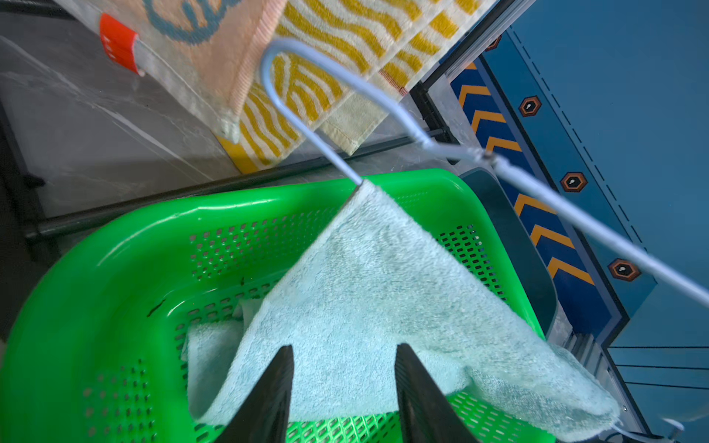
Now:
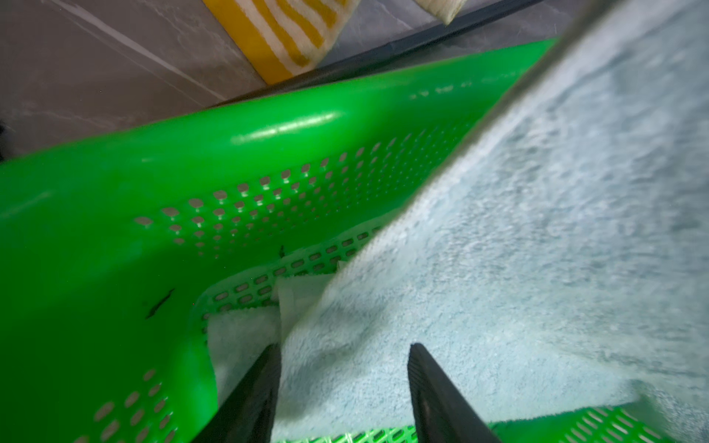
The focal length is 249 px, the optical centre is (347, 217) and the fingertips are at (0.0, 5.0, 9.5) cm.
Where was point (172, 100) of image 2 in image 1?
[174, 176]
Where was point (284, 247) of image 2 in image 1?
[244, 278]
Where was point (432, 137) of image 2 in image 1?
[330, 213]
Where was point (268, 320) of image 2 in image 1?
[232, 329]
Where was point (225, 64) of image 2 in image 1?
[213, 158]
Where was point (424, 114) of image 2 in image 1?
[326, 201]
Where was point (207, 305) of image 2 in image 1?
[182, 318]
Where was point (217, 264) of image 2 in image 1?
[197, 285]
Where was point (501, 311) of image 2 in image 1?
[366, 320]
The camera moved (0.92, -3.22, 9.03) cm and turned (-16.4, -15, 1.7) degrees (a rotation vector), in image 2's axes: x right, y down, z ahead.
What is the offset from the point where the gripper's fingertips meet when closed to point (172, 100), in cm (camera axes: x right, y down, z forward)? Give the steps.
Same point in image 1: (174, 176)
Lens distortion: small
Corrected for the turn = (174, 176) rotated by (16.4, 15, -1.7) degrees = (246, 112)
Disparity in x = 246 − 172 = 74 px
Pixels from centre = 246 − 347 = -101 px
Depth = (focal length × move right − pixels from centre × move ahead) / disparity = (249 × 0.92 − (-101) × 9.03) / 74 = (229.08 − (-912.03)) / 74 = 1141.11 / 74 = 15.4 cm
Right of the camera ≈ -10.8 cm
Down from the camera ≈ -6.8 cm
Offset = (right, down, depth) − fingertips = (-10.8, -6.8, 15.4) − (0.0, 5.0, 9.5) = (-10.8, -11.8, 5.9) cm
Between the fingers? no
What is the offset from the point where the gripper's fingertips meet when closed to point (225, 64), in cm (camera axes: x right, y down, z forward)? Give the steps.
Same point in image 1: (213, 158)
Lens distortion: small
Corrected for the turn = (213, 158) rotated by (16.4, 15, -1.7) degrees = (276, 89)
Disparity in x = 276 − 225 = 51 px
Pixels from centre = 276 − 347 = -71 px
Depth = (focal length × move right − pixels from centre × move ahead) / disparity = (249 × 0.92 − (-71) × 9.03) / 51 = (229.08 − (-641.13)) / 51 = 870.21 / 51 = 17.1 cm
Right of the camera ≈ -8.4 cm
Down from the camera ≈ -9.9 cm
Offset = (right, down, depth) − fingertips = (-8.4, -9.9, 17.1) − (0.0, 5.0, 9.5) = (-8.4, -14.9, 7.6) cm
Between the fingers? no
